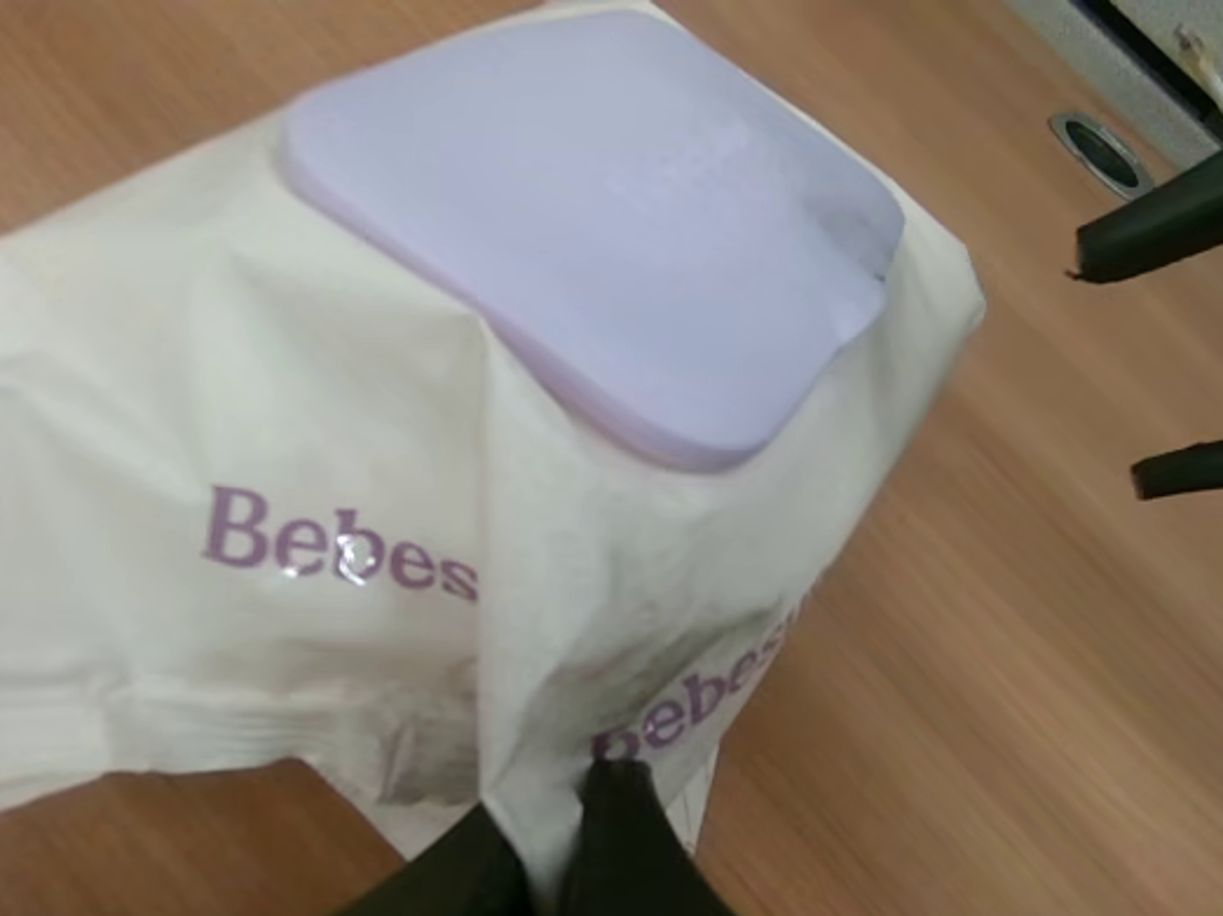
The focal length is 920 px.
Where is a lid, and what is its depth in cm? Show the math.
Pixel: (668, 244)
Endpoints: (420, 52), (821, 369)
Size in the image = sqrt((821 - 420)^2 + (369 - 52)^2) = 511 px
Physical size: about 7.5 cm
Depth = focal length * physical size / size in the image = 920 * 7.5 / 511 = 13.5 cm
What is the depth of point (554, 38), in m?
0.15
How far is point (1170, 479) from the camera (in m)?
0.16
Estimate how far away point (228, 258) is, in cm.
11.7
